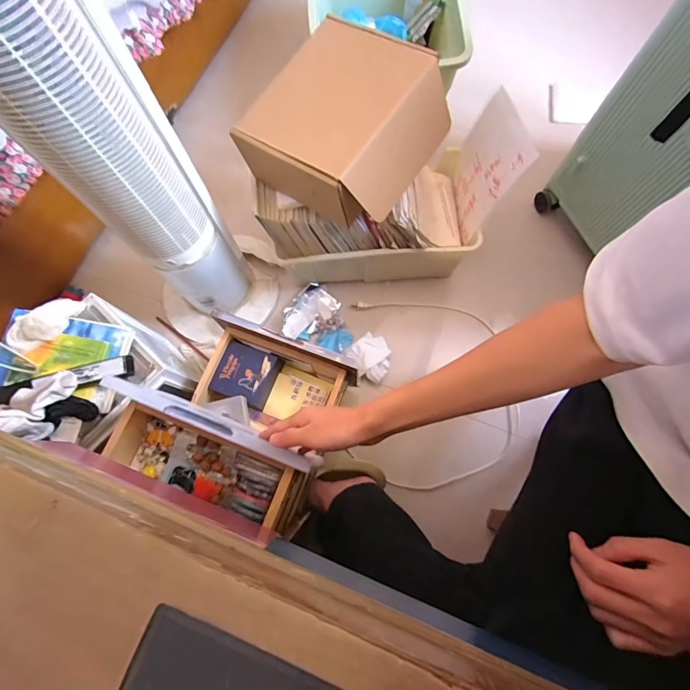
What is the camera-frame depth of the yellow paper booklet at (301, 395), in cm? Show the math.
Edge pixels: (274, 382), (325, 404)
Real size across the view ≈ 10.9 cm
Size in the image = √((325 − 274)² + (404 − 382)²) = 56 px
Focal length ≈ 390 px
Depth = focal length × real size ÷ size in the image = 390 × 10.9 ÷ 56 = 75.9 cm
